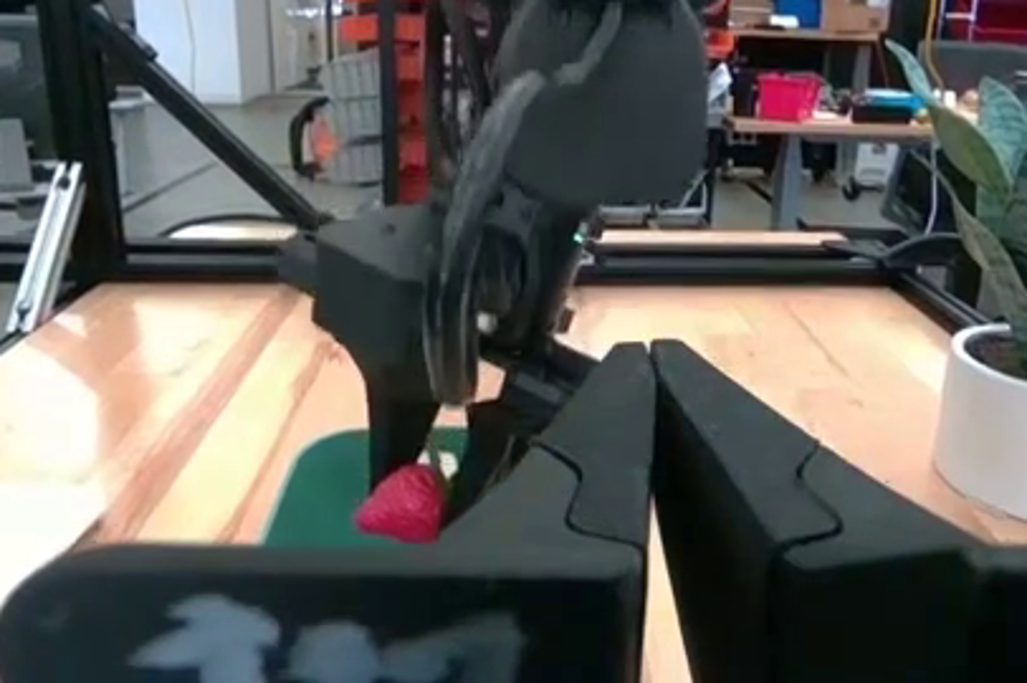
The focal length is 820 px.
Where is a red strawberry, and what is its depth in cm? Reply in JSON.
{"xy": [400, 512], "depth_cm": 31.4}
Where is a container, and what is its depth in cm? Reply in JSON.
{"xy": [790, 92], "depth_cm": 231.6}
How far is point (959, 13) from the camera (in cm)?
360.8
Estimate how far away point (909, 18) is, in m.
3.711
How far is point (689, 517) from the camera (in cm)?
8.1
